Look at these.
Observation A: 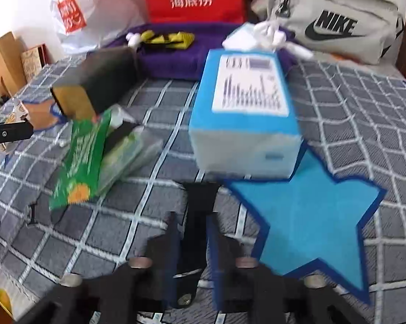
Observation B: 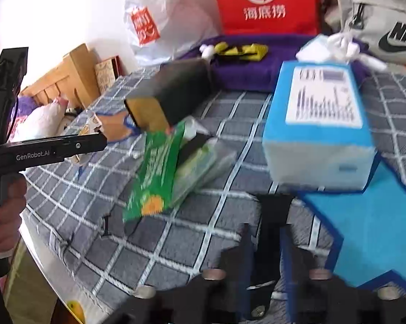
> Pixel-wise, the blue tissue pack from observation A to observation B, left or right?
right
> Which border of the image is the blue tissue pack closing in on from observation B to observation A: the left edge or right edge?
left edge
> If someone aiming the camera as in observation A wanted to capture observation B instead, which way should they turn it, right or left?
left
